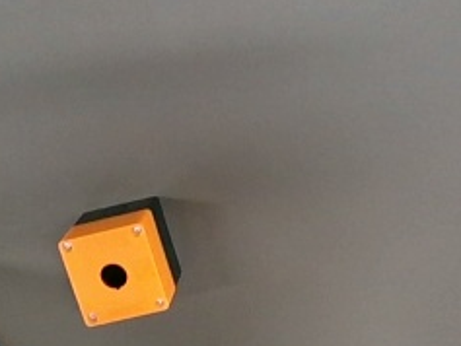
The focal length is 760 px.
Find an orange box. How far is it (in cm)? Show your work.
Position in the image: (117, 253)
Endpoints: (68, 276), (174, 250)
Size in the image = √((174 − 68)² + (276 − 250)²) = 109 px
Physical size ≈ 8.8 cm
Depth = focal length × physical size / size in the image = 760 × 8.8 / 109 = 61.4 cm
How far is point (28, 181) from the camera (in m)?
0.658
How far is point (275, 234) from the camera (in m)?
0.666
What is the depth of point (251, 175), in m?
0.654
